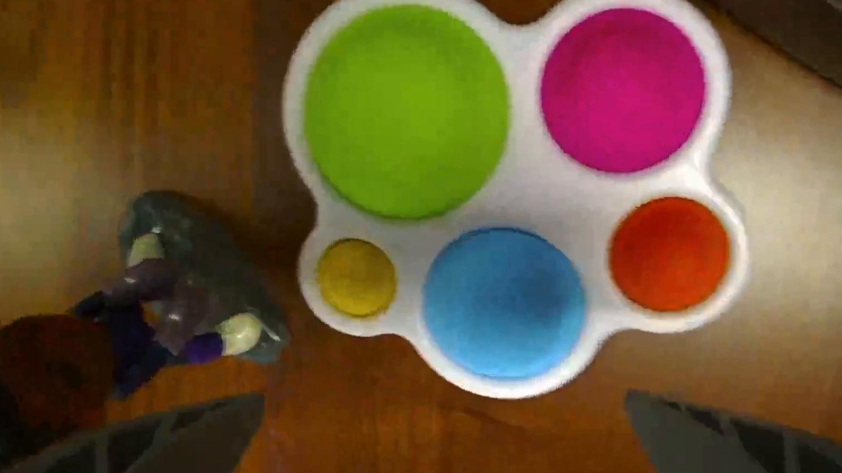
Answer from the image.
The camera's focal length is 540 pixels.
Teleop here, how wide is the popper so I can set the jaws, in millimetres?
Answer: 115
